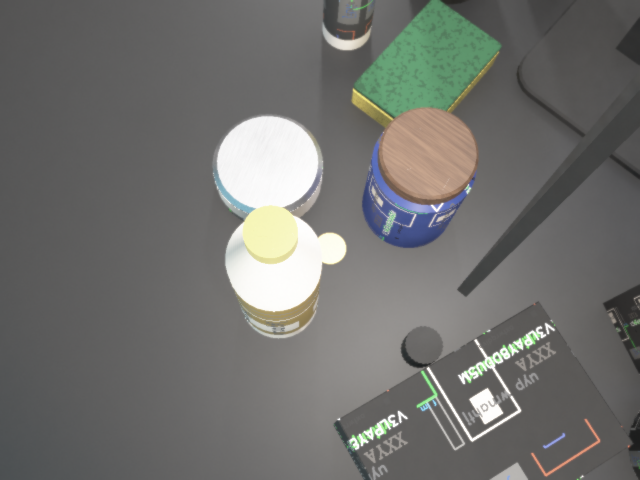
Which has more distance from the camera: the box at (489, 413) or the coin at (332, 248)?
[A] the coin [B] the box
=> [A] the coin
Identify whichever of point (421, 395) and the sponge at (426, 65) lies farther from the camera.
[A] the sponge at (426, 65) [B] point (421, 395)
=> [A] the sponge at (426, 65)
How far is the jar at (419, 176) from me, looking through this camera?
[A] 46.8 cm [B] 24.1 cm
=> [A] 46.8 cm
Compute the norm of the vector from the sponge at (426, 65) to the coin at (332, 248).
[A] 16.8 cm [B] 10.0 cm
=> [A] 16.8 cm
